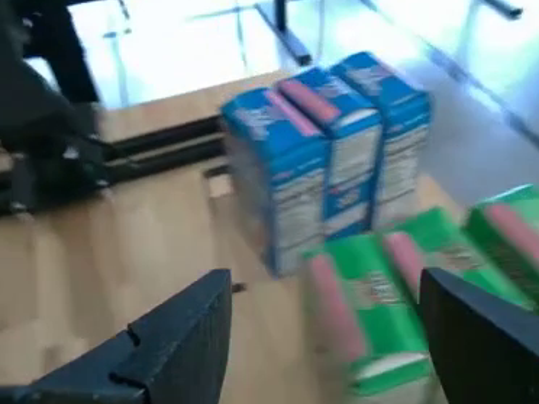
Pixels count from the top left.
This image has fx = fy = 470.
| the green cereal box at (x=425, y=242) L/R | right |
| the blue cereal box at (x=273, y=141) separation from fingertips | 19 cm |
